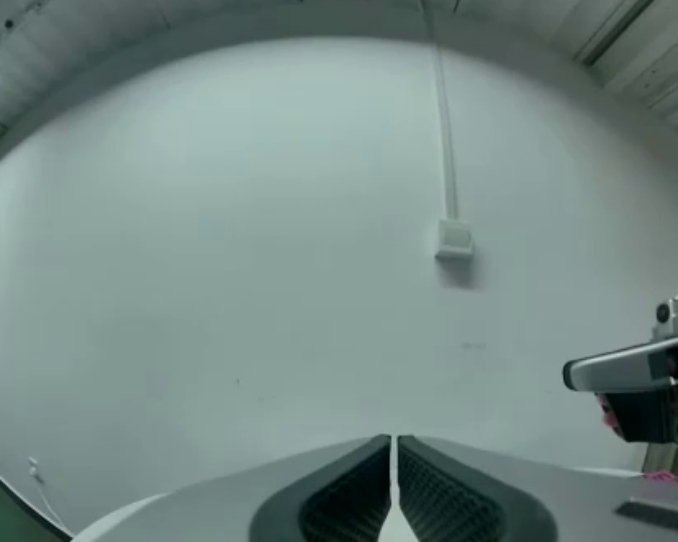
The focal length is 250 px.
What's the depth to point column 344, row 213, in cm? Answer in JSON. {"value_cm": 62.2}
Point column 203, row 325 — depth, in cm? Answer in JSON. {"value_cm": 58.4}
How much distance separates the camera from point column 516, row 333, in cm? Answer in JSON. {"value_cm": 52.7}
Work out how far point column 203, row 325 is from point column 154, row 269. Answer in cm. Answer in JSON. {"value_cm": 22.6}
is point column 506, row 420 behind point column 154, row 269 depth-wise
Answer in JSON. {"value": false}
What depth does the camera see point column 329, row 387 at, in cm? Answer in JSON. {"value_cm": 53.2}
